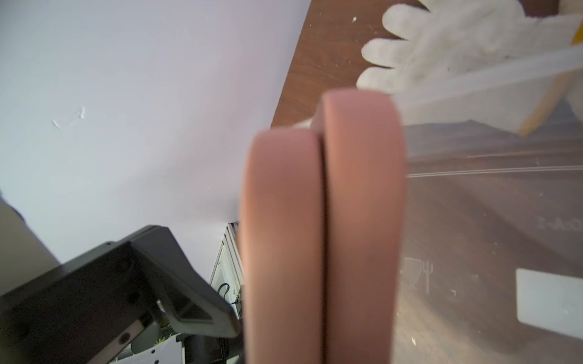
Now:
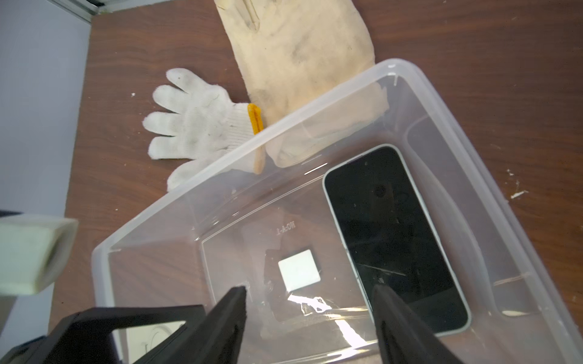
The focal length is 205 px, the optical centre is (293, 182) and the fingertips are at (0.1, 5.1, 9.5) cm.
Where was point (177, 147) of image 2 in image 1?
[393, 81]
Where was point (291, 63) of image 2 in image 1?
out of view
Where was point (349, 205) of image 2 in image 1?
out of view
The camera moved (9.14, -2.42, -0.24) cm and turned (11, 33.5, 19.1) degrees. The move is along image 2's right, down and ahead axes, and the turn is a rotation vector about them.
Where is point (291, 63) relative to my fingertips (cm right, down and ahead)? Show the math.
In image 1: out of view, so can't triangulate
Depth ≈ 21.0 cm
Right of the camera ≈ -0.3 cm
Down from the camera ≈ -11.4 cm
From the fingertips = (right, down, depth) - fingertips = (-0.3, -11.4, 21.0) - (0.1, 5.1, 9.5) = (-0.4, -16.5, 11.5) cm
Would the fingertips close on that exact spot? no
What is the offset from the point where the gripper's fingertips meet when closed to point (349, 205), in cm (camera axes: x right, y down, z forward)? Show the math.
In image 1: out of view, so can't triangulate
Depth ≈ 18.8 cm
Right of the camera = (x - centre x) · depth / focal length = (349 - 293) · 18.8 / 205 = 5.1 cm
Down from the camera = (y - centre y) · depth / focal length = (205 - 182) · 18.8 / 205 = 2.1 cm
From the fingertips = (right, down, depth) - fingertips = (5.1, 2.1, 18.8) - (0.1, 5.1, 9.5) = (5.0, -3.0, 9.3) cm
Would the fingertips close on that exact spot? no
